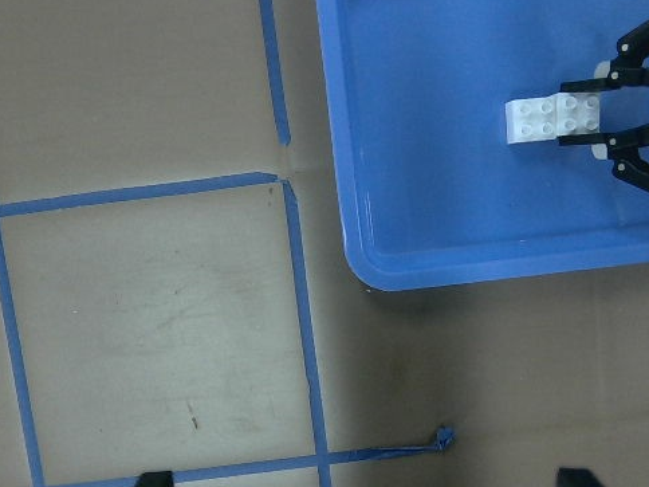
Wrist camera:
If you measured straight from the point at (630, 286) to the point at (263, 252) with a ruler, what would you get? Tell me briefly.
Close to 11.9 in.
I want to know how far the point at (242, 409) is from the camera. Tell me briefly.
Roughly 20.4 in.
Checking: how far is the point at (630, 286) from my camera right now? Tell me briefly.
Looks like 20.0 in.
camera to the point at (263, 252) distance pls
Answer in a sentence.
The camera is 19.9 in from the point at (263, 252).
What distance separates the point at (231, 144) from the point at (227, 222)? Tell me briefly.
Straight line: 2.5 in.
Estimate how far from the lens the point at (177, 27) is. Answer in a sentence.
Its depth is about 19.3 in.
